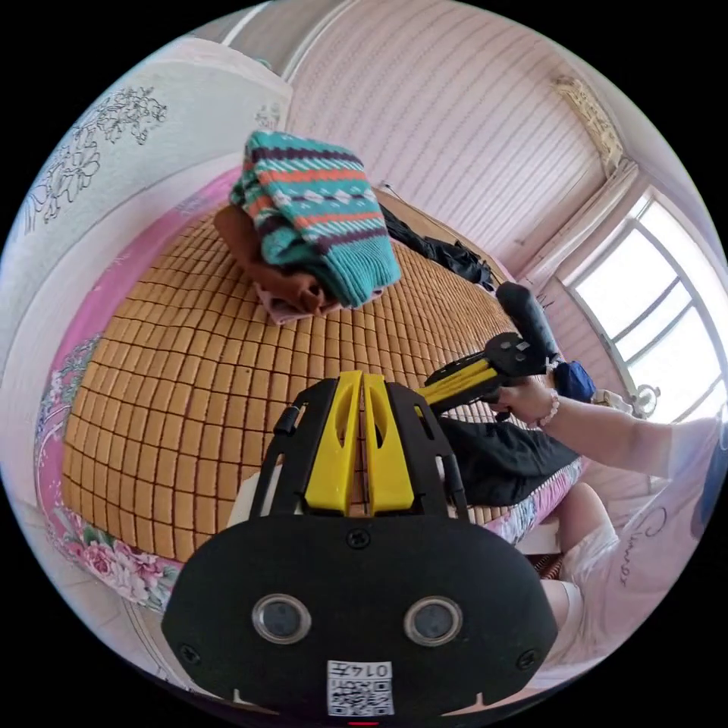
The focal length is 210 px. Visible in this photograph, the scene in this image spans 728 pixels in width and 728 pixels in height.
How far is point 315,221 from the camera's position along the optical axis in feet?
0.84

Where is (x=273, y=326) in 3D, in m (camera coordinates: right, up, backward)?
(-0.149, 0.071, -0.319)

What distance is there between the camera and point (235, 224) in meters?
0.28

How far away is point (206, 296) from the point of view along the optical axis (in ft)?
0.93

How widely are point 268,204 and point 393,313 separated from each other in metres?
0.34

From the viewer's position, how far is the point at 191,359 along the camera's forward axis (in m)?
0.23

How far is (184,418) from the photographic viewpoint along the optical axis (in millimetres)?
197

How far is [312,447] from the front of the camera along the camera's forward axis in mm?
76

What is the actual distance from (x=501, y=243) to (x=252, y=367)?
2.58 meters

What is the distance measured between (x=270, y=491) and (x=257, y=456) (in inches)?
7.56

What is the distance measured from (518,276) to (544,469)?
246.9 centimetres

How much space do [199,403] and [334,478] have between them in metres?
0.24

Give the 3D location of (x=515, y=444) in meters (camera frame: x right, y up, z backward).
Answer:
(0.341, -0.167, -0.403)

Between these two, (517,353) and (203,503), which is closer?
(203,503)

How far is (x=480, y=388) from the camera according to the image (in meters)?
0.22

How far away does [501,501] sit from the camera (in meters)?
0.31

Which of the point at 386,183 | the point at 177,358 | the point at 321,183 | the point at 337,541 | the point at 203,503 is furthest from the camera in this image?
the point at 386,183

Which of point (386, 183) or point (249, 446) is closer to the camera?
point (249, 446)

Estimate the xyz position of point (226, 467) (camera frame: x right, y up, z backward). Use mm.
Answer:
(-158, -109, -196)

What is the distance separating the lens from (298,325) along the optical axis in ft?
1.14

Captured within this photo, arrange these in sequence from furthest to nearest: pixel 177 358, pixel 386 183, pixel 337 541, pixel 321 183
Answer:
1. pixel 386 183
2. pixel 321 183
3. pixel 177 358
4. pixel 337 541

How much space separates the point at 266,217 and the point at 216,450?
0.31 metres

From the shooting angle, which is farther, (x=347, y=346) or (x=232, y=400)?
(x=347, y=346)
